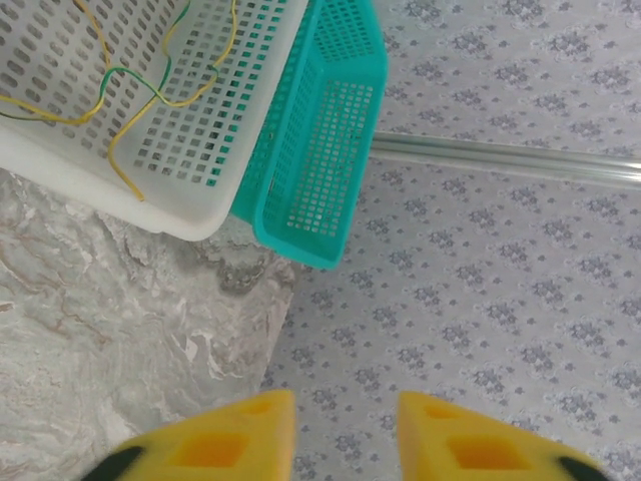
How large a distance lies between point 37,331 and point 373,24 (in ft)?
1.836

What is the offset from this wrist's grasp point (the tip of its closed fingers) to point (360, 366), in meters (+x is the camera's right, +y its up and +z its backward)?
(0.061, -0.191, -0.618)

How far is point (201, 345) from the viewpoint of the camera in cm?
52.8

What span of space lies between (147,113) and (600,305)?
0.712 metres

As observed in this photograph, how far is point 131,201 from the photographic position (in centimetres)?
24.5

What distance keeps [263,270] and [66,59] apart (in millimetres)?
410

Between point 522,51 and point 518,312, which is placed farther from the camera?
point 518,312

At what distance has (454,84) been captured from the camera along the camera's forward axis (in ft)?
2.272

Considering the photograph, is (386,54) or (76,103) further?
(386,54)

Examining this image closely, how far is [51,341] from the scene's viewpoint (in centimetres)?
32.9

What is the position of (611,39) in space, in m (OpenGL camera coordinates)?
(0.386, 0.272, -0.525)

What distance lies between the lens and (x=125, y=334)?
0.401 metres

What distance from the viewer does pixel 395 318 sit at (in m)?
0.723

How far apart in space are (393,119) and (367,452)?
645 mm

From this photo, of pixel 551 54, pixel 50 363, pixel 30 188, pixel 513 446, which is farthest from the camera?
pixel 551 54

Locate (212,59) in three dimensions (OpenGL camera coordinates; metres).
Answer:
(-0.105, 0.168, -0.363)

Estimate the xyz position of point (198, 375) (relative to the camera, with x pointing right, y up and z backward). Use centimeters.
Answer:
(-17.3, -18.3, -53.5)

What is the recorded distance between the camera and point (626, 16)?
1.617 ft

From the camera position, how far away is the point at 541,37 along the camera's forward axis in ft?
1.817

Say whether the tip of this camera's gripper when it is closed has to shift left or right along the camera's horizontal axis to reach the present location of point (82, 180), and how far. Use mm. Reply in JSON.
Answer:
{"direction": "left", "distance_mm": 135}

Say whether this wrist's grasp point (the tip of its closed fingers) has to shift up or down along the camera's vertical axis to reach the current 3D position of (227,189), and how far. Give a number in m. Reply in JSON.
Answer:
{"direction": "up", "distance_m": 0.077}

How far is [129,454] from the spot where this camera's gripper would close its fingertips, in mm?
47

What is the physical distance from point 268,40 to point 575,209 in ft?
2.033

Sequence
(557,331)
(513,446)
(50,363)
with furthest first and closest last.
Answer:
(557,331), (50,363), (513,446)

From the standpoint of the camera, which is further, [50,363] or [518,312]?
[518,312]

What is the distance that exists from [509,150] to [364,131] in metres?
0.340

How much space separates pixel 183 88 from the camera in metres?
0.356
